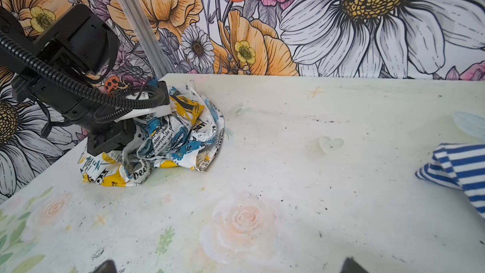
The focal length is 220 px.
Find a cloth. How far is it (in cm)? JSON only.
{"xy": [175, 140], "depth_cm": 37.4}
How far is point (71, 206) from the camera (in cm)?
41.6
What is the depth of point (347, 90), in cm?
39.3
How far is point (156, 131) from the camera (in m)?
0.365
